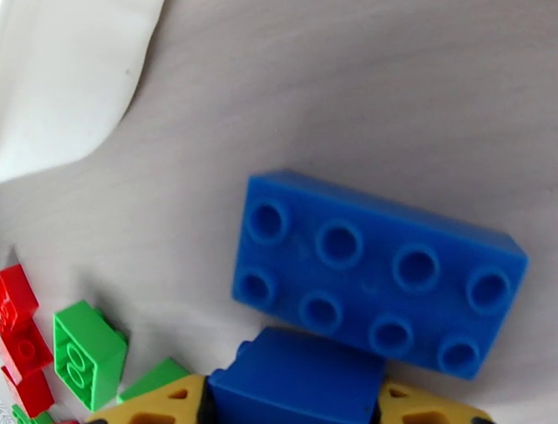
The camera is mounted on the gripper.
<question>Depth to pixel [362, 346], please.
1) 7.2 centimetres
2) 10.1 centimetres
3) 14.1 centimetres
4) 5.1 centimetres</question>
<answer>1</answer>
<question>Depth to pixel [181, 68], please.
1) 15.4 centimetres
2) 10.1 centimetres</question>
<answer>2</answer>
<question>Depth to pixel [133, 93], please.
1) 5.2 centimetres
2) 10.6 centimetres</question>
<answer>2</answer>
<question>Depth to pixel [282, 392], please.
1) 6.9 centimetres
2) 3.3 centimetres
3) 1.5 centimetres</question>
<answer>1</answer>
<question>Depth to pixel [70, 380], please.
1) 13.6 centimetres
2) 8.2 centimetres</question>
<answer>1</answer>
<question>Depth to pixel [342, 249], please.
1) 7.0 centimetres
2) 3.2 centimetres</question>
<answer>1</answer>
